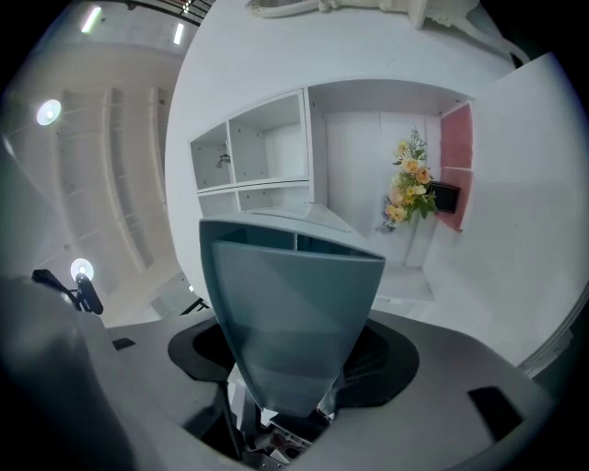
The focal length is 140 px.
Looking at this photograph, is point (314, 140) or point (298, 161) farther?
point (298, 161)

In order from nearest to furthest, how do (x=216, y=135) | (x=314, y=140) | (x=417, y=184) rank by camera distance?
(x=417, y=184)
(x=314, y=140)
(x=216, y=135)

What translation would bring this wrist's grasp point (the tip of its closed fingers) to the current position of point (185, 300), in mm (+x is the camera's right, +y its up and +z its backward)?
(-3870, -2207, -3892)

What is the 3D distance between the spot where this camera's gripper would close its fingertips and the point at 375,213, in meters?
0.631

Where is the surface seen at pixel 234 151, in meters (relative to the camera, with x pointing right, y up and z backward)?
(-0.240, 0.349, -0.486)

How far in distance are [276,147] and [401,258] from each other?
0.853 metres

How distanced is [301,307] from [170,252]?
4.798m

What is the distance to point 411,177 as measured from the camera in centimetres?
25.9

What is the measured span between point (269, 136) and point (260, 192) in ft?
0.987

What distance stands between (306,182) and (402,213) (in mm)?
294

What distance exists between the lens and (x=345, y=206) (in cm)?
62.7

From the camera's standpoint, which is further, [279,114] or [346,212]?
[346,212]

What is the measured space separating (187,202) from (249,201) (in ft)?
3.447

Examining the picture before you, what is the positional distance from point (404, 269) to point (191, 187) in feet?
5.439

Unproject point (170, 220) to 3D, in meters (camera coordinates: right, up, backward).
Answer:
(-1.724, 0.240, -1.573)

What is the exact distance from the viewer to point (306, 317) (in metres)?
0.063

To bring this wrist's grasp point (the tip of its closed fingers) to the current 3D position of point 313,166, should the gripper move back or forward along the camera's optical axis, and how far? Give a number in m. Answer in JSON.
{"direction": "forward", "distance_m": 0.289}

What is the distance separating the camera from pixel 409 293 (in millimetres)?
448

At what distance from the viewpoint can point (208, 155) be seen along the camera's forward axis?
0.655m

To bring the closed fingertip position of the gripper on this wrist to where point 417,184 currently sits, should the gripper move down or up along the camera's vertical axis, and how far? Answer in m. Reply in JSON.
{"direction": "up", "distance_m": 0.178}

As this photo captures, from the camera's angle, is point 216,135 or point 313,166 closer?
point 313,166

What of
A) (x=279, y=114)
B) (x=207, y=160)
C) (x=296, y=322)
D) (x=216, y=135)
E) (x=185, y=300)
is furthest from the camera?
(x=185, y=300)

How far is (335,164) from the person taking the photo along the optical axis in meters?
0.567

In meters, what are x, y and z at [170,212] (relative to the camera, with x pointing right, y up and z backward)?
(-1.629, 0.336, -1.478)

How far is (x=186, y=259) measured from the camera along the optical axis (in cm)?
183.3

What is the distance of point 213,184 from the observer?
72.7 centimetres

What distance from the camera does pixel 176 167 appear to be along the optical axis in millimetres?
1065
